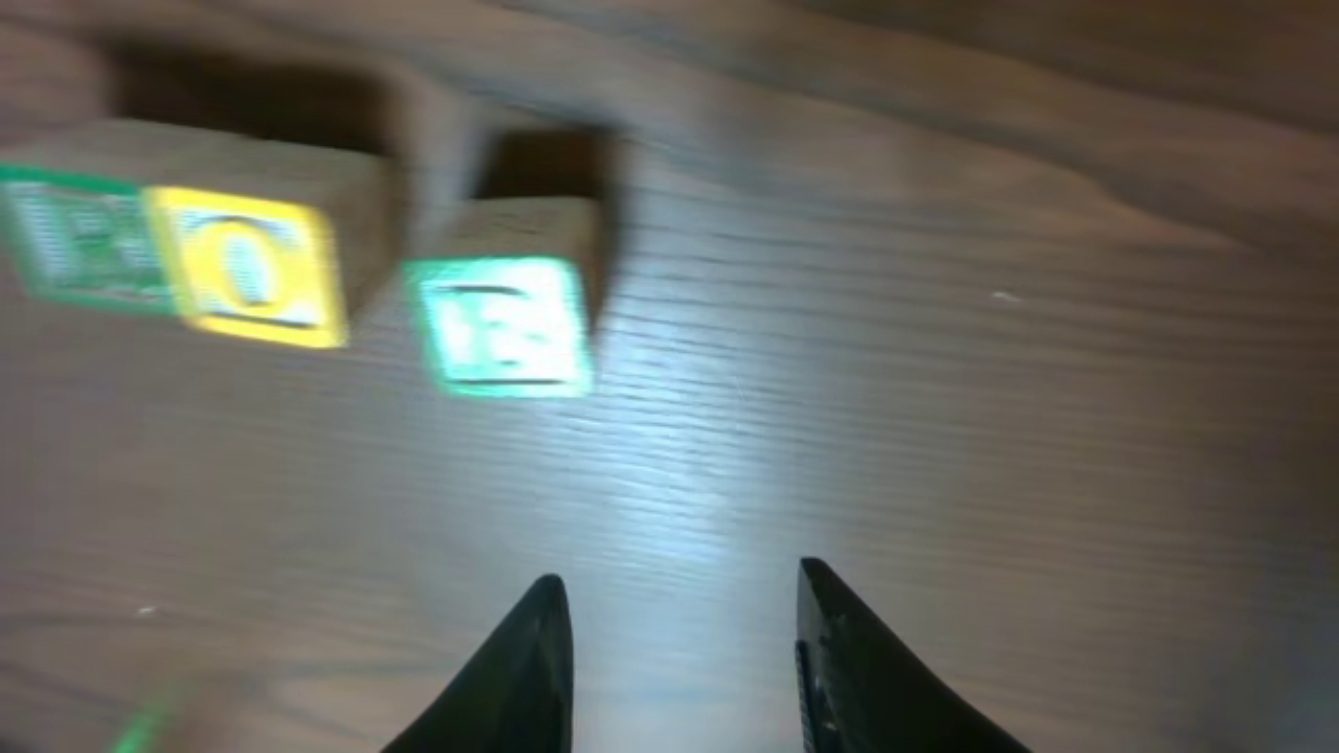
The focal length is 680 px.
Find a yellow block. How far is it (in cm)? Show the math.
Location: (247, 254)
Opposite edges: (161, 255), (339, 281)
Span in pixels = √((339 - 161)² + (281 - 255)²) = 180 px
Actual span ≈ 3.4 cm
Distance = focal length × actual span / span in pixels = 680 × 3.4 / 180 = 12.8 cm
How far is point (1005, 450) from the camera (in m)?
0.167
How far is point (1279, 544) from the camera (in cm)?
17.5
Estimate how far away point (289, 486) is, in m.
0.200
